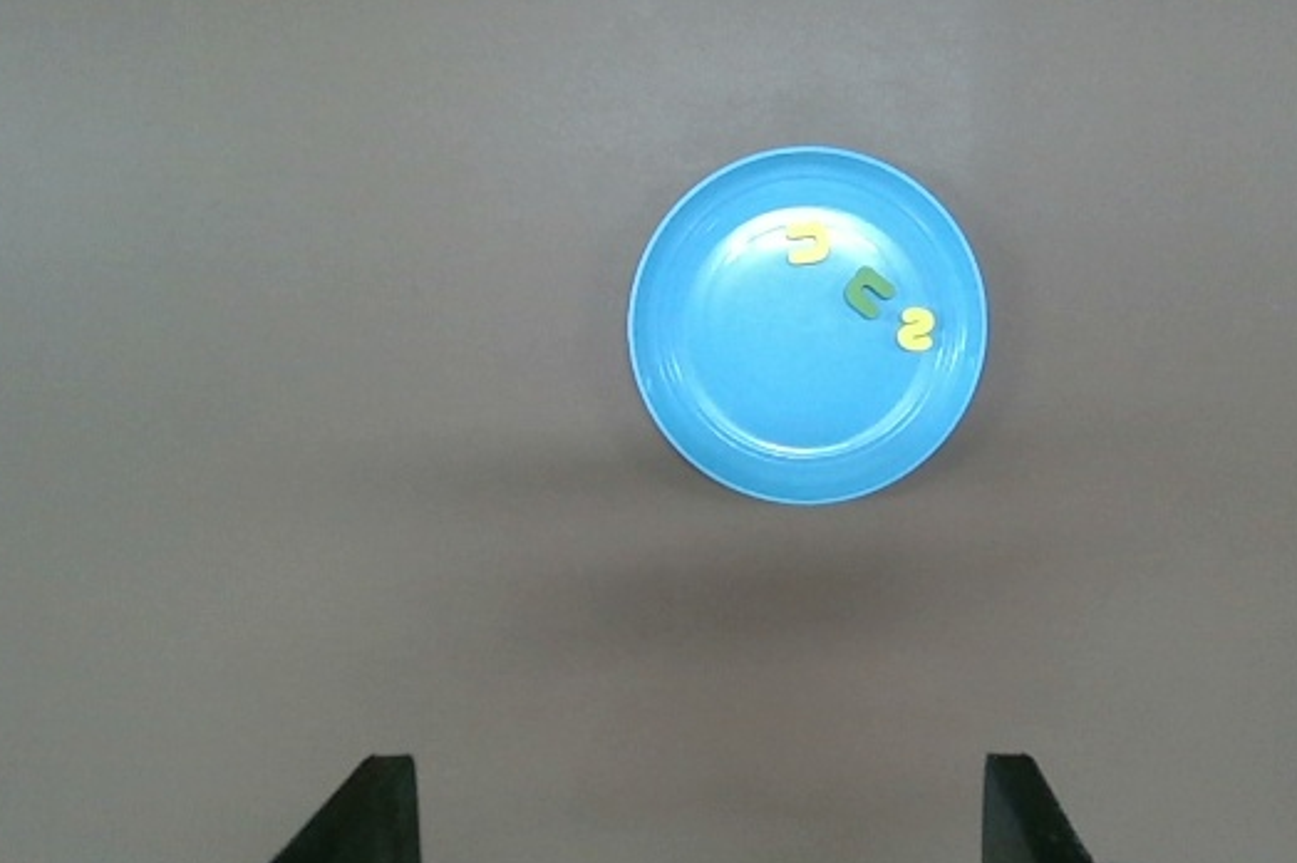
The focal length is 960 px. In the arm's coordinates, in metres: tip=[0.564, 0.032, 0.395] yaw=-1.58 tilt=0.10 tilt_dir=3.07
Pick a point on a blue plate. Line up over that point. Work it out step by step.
Blue plate: pixel (752, 383)
Spot straight below the gripper: (750, 390)
Gap right in the image ≈ 0.001 m
Gap up in the image ≈ 0.005 m
Image right, in the arm's axes = (cos(yaw), sin(yaw)) = (cos(-1.58), sin(-1.58)) = (-0.009, -1.000)
Image up, in the arm's axes = (-sin(yaw), cos(yaw)) = (1.000, -0.009)
Move = gap right * image right + gap up * image up = 0.001 * (-0.009, -1.000) + 0.005 * (1.000, -0.009) = (0.005, -0.001) m
Target = tip + move = (0.564, 0.032) + (0.005, -0.001) = (0.569, 0.031) m
Distance to move = sqrt(0.005^2 + (-0.001)^2) = 0.005 m
Lined up already (within 0.02 m)? 0.005 < 0.02, so yes
